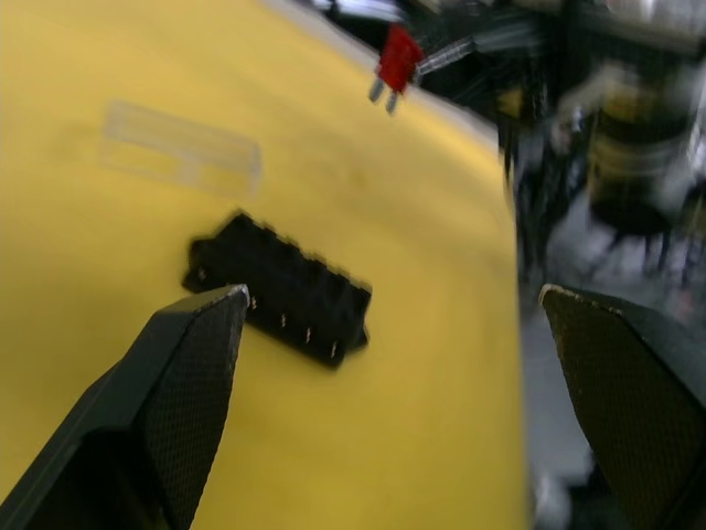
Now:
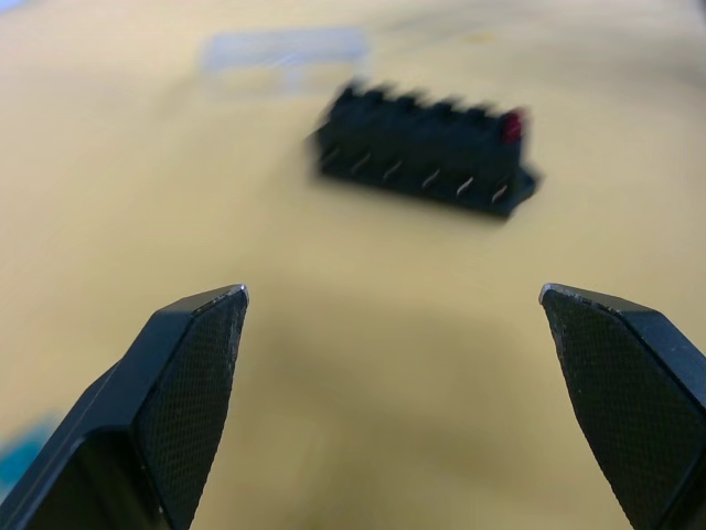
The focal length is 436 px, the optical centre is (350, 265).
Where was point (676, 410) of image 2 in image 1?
on the gripper
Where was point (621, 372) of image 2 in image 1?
on the gripper
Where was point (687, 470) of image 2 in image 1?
on the gripper
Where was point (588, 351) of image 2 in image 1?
on the gripper
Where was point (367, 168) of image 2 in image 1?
hidden
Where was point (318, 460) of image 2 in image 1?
out of view
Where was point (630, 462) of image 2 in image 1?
on the gripper
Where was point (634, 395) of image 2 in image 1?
on the gripper
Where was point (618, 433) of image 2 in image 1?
on the gripper
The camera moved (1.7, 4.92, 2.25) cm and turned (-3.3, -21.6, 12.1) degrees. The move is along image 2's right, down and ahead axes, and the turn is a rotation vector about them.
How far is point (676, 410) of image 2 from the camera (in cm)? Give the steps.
Same point in image 1: it moves with the camera, so can't triangulate
Estimated depth ≈ 6.0 cm
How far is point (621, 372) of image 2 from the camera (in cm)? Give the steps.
Same point in image 1: it moves with the camera, so can't triangulate
Estimated depth ≈ 7.2 cm
